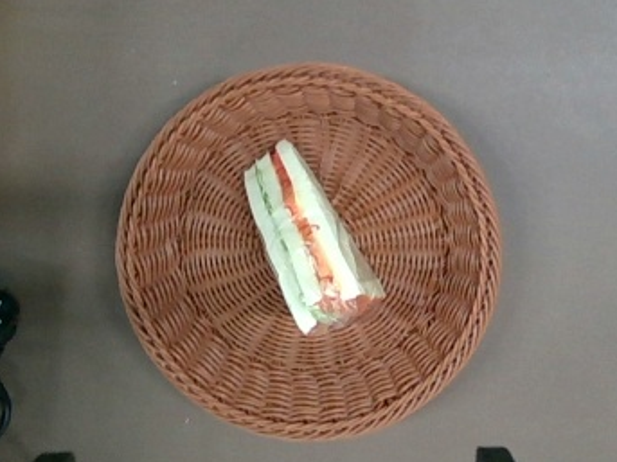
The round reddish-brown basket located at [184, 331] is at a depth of 58 cm.
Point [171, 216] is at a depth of 57 cm.
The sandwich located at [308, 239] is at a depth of 49 cm.
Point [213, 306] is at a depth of 59 cm.
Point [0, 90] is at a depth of 59 cm.
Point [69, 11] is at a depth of 57 cm.
